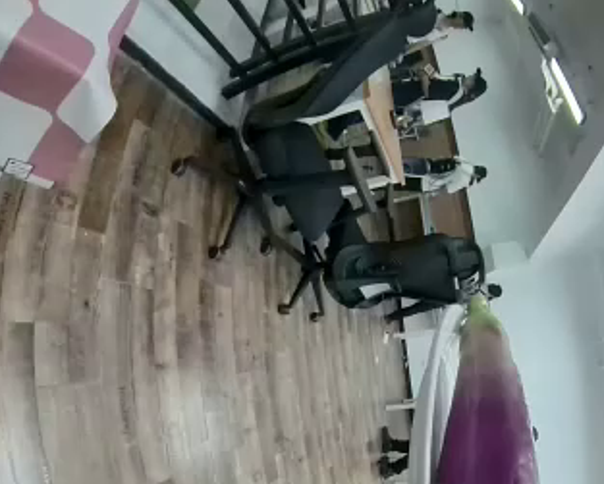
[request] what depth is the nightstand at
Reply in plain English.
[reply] I can't find the nightstand in this picture.
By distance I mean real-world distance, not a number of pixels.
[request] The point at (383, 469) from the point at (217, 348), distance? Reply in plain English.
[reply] roughly 2.08 metres
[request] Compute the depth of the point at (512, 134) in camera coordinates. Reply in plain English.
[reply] 3.78 metres, roughly.
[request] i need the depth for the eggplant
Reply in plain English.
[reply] The depth is 0.09 metres.
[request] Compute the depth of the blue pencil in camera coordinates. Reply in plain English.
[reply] There isn't a blue pencil in this view.
